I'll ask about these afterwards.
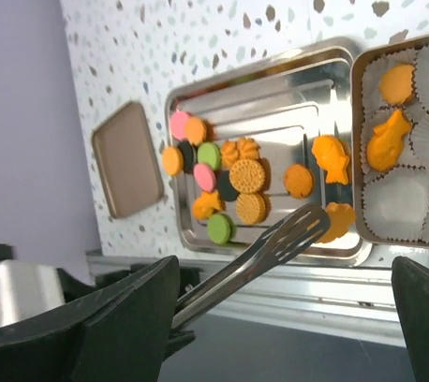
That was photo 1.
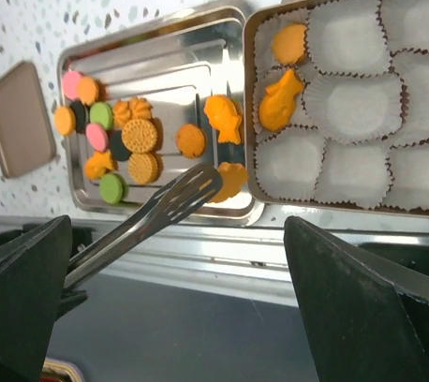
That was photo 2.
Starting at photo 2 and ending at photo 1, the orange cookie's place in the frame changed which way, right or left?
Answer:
Right
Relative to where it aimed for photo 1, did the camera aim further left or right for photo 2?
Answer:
Right
